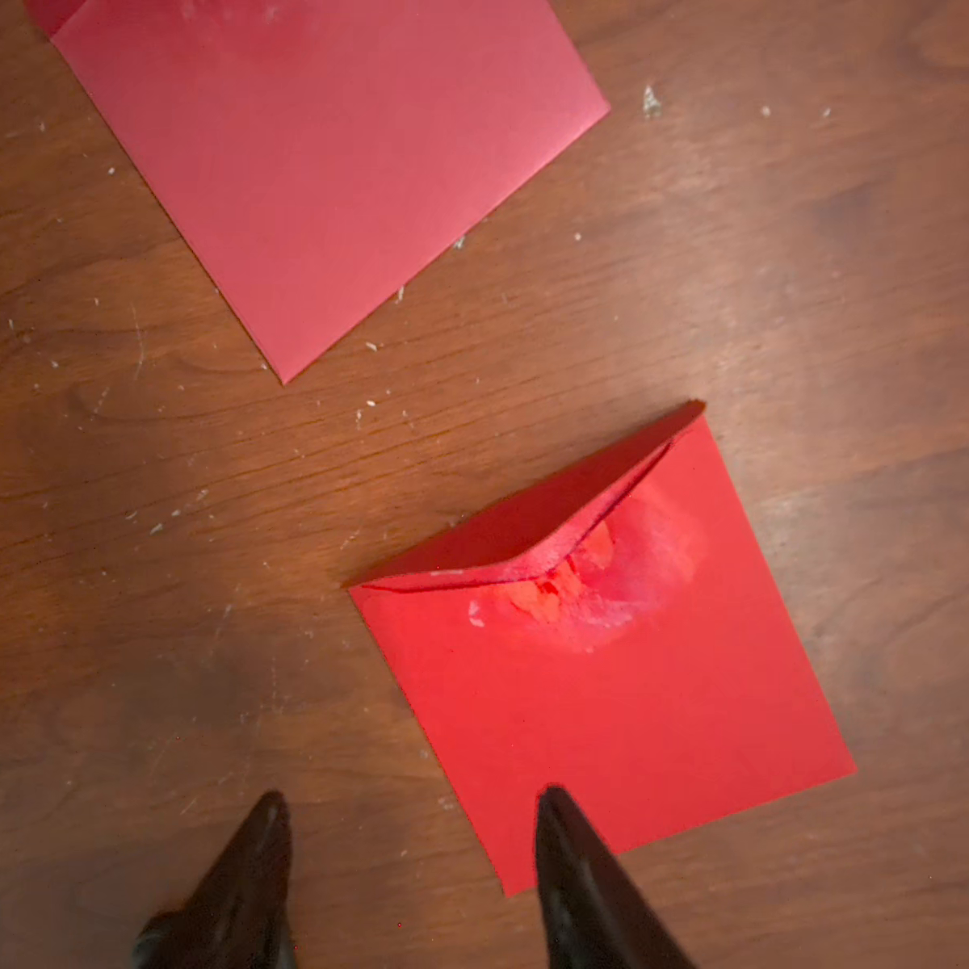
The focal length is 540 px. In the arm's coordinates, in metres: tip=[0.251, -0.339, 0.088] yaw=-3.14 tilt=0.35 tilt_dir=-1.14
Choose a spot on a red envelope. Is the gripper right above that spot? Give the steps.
Red envelope: at (584, 631)
Going straight down, the gripper lands at: (456, 632)
Error right in the picture ~ 0.039 m
Error up in the picture ~ 0.003 m
Picture right, in the arm's axes = (cos(yaw), sin(yaw)) = (cos(-3.14), sin(-3.14)) = (-1.000, -0.002)
Picture up, in the arm's axes = (-sin(yaw), cos(yaw)) = (0.002, -1.000)
Move = error right * picture right + error up * picture up = 0.039 * (-1.000, -0.002) + 0.003 * (0.002, -1.000) = (-0.039, -0.003) m
New position = tip + move = (0.251, -0.339) + (-0.039, -0.003) = (0.212, -0.342) m
Length of the move = sqrt((-0.039)**2 + (-0.003)**2) = 0.039 m
Lined up (within 0.02 m)? 0.039 >= 0.02, so no
